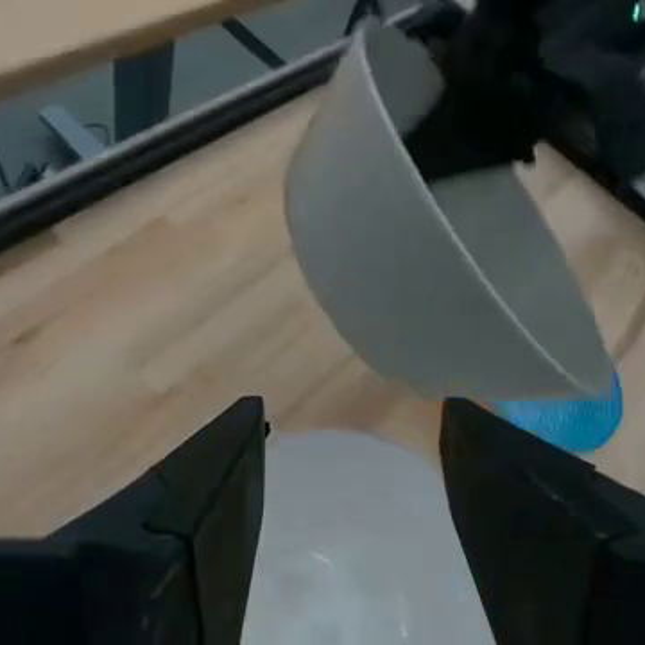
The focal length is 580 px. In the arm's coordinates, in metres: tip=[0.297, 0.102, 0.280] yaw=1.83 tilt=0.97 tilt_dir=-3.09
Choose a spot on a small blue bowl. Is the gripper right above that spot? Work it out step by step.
Small blue bowl: at (572, 423)
Going straight down, the gripper lands at: (197, 622)
Offset right in the image: about 0.272 m
Offset up in the image: about 0.143 m
Image right, in the arm's axes = (cos(yaw), sin(yaw)) = (cos(1.83), sin(1.83)) = (-0.256, 0.967)
Image up, in the arm's axes = (-sin(yaw), cos(yaw)) = (-0.967, -0.256)
Move = offset right * image right + offset up * image up = 0.272 * (-0.256, 0.967) + 0.143 * (-0.967, -0.256) = (-0.208, 0.226) m
Goal = tip + move = (0.297, 0.102) + (-0.208, 0.226) = (0.089, 0.328) m
Distance to move = sqrt((-0.208)^2 + 0.226^2) = 0.307 m
Lined up (within 0.02 m)? 0.307 >= 0.02, so no
